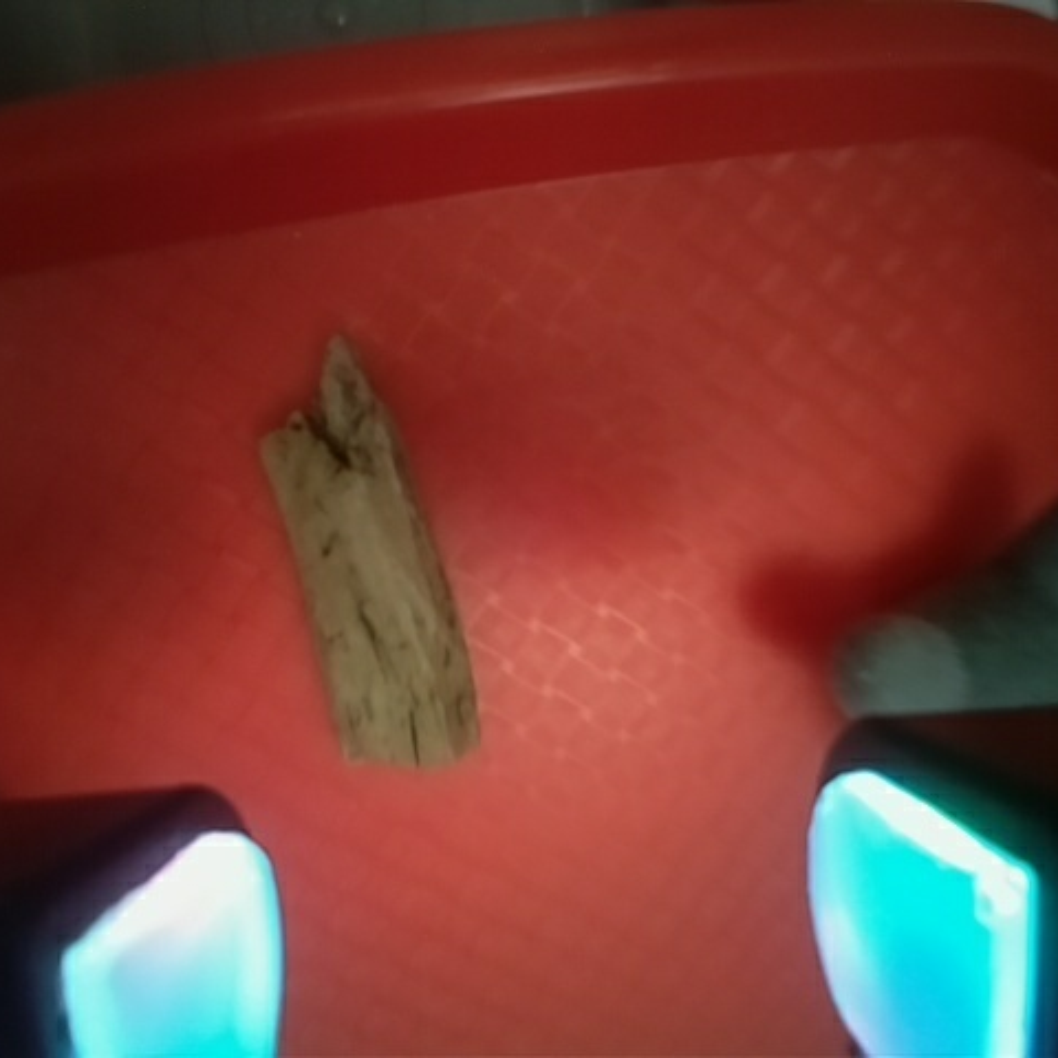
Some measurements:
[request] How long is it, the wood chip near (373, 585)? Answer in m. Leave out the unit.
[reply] 0.059
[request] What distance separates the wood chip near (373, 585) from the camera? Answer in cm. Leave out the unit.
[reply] 10.2
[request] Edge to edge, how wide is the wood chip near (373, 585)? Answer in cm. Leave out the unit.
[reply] 2.0
